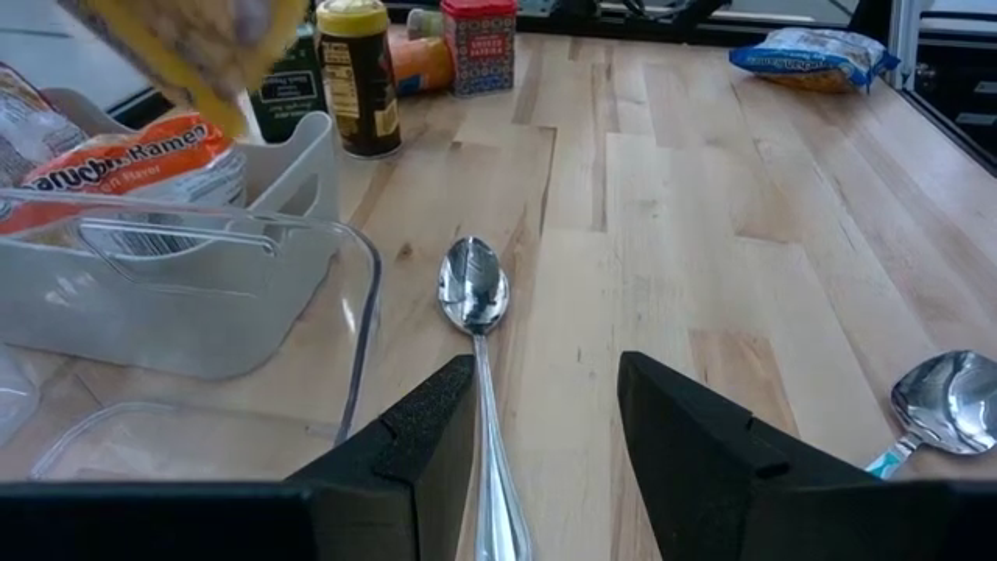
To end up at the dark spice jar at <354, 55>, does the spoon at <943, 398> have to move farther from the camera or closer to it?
farther

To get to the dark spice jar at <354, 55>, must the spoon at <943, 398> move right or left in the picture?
left

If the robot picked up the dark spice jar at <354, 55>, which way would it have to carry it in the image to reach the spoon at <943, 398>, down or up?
down

